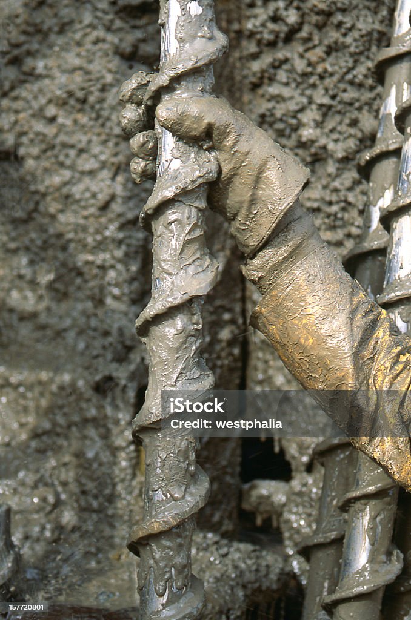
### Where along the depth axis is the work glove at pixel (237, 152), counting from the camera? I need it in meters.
1.057

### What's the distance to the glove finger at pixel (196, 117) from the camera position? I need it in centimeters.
104.3

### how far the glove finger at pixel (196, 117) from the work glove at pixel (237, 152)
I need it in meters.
0.047

